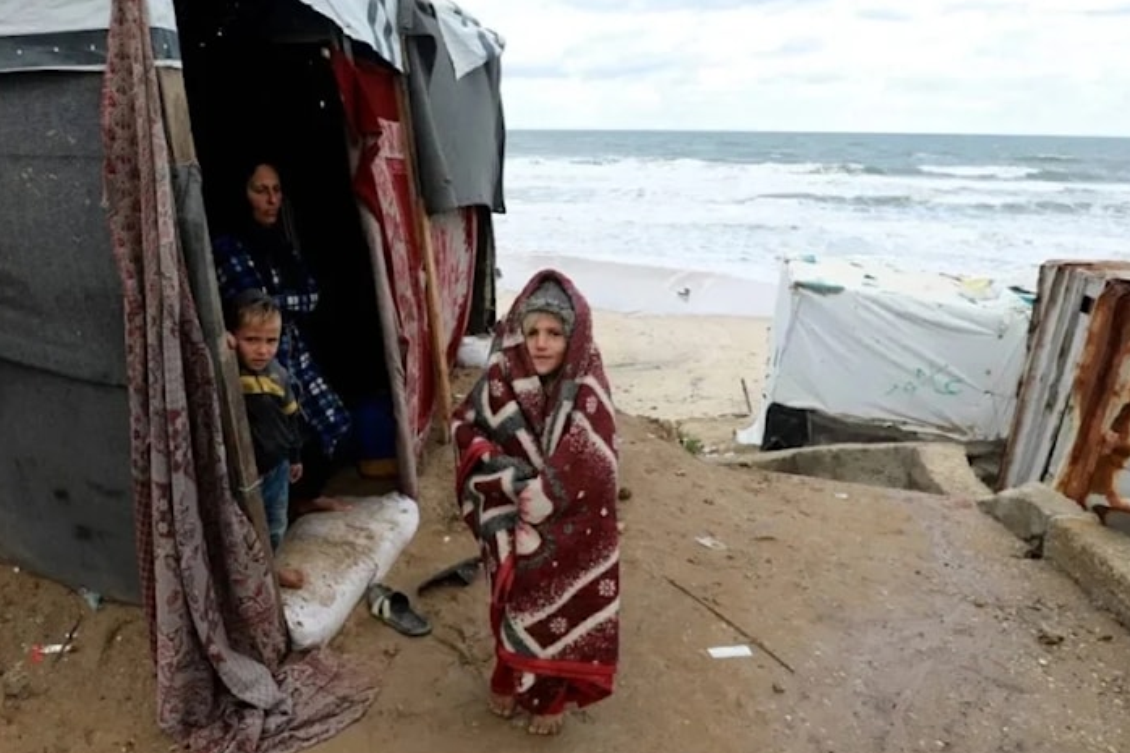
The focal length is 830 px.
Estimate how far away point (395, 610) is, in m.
3.207
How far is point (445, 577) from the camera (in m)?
3.449
